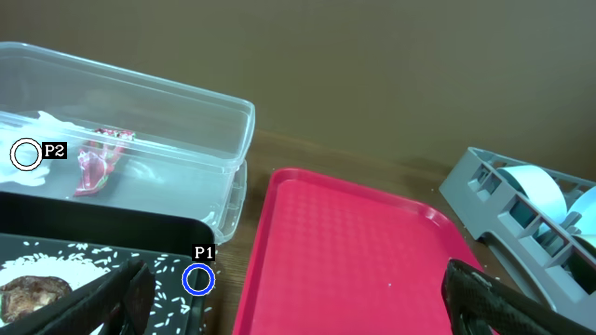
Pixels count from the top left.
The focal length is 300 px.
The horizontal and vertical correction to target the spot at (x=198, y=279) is 0.092 meters to the left and 0.143 meters down.
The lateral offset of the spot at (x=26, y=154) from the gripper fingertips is 0.274 meters to the left.
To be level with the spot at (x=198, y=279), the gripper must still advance 0.134 meters.
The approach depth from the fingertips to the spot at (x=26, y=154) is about 0.205 meters.
